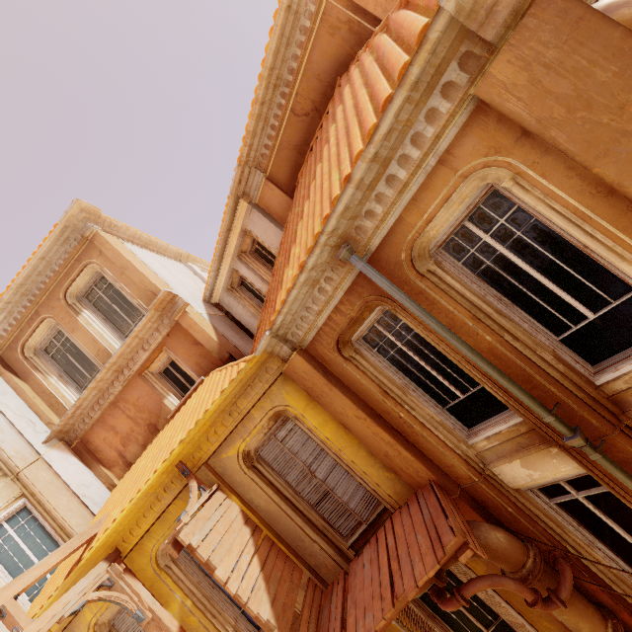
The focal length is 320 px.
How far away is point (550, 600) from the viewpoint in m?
4.47

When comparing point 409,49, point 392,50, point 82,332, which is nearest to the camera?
point 409,49

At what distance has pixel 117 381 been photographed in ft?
30.9

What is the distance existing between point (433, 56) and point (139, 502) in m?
8.68

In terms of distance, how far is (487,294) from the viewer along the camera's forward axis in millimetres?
4301

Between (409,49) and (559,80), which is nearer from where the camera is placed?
(559,80)

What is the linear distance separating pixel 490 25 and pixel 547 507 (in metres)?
6.78

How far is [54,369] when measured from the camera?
10086 millimetres

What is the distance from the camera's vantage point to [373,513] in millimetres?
6535

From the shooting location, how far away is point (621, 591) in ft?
16.8

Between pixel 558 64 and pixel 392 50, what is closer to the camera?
pixel 558 64

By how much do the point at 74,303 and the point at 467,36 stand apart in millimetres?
11681

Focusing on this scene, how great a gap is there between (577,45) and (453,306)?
8.90ft

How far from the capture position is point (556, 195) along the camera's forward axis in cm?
321

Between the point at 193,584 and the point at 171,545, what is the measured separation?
283cm

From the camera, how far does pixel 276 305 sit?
560 centimetres

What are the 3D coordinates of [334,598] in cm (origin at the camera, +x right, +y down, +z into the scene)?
(33, 513, 573)

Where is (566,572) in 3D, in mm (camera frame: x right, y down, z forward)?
(3633, 3719, 4586)

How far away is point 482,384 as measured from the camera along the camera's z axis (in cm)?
477

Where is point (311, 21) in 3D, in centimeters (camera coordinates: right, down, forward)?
(-9, -581, 623)

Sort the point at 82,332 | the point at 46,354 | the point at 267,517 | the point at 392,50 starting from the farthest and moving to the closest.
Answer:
1. the point at 46,354
2. the point at 82,332
3. the point at 267,517
4. the point at 392,50

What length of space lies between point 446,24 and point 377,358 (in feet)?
15.0

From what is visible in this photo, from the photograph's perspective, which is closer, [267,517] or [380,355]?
[380,355]
